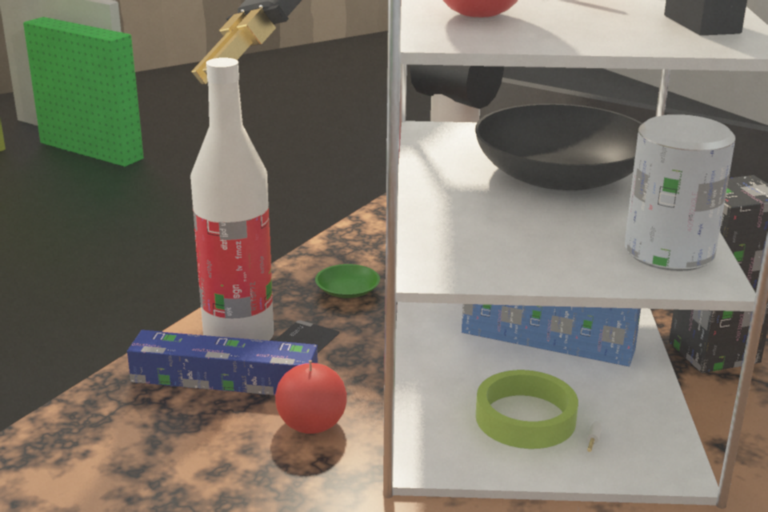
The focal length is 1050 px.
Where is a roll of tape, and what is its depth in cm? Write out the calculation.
Pixel: (526, 429)
Opposite edges: (476, 404), (577, 413)
Span in the image = √((577 − 476)² + (413 − 404)²) = 101 px
True span ≈ 9.1 cm
Distance from the camera = focal length × true span / span in the image = 1050 × 9.1 / 101 = 94.6 cm
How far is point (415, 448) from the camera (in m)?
0.949
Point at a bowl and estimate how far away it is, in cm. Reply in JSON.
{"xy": [347, 280], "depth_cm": 124.5}
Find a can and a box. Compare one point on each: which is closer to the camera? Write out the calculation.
Can: at (678, 191), depth ≈ 81.7 cm
Box: at (214, 362), depth ≈ 102.9 cm
Comparison: 81.7 < 102.9
Closer: can
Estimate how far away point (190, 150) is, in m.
3.571
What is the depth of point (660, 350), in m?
1.104
